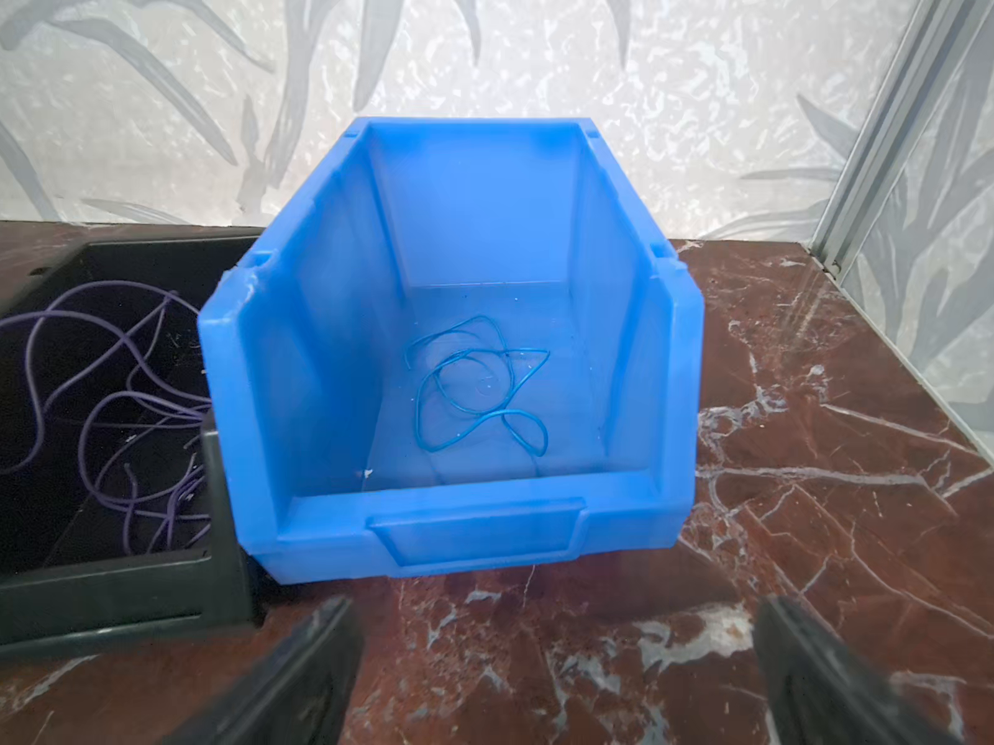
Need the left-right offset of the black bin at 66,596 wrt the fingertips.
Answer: Probably 16.1 cm to the left.
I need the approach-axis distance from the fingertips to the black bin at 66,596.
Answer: Approximately 2.8 cm.
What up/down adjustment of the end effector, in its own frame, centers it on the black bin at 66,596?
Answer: Shift 3.3 cm down.
